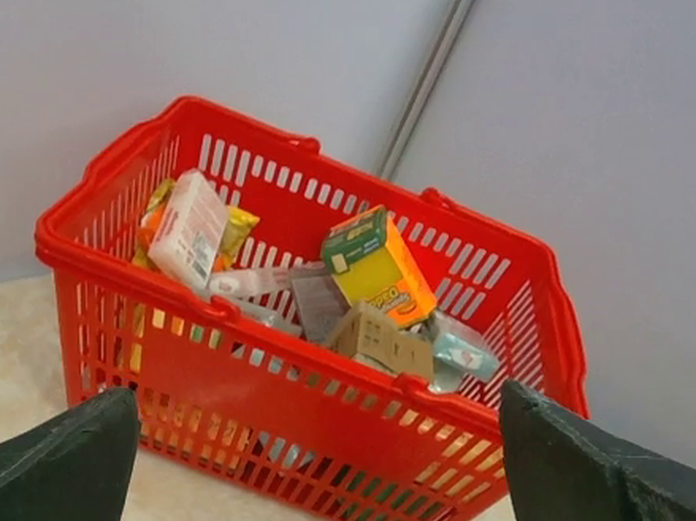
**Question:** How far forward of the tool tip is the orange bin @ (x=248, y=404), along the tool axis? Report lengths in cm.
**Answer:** 19.2 centimetres.

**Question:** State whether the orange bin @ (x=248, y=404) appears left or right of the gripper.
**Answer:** Left.

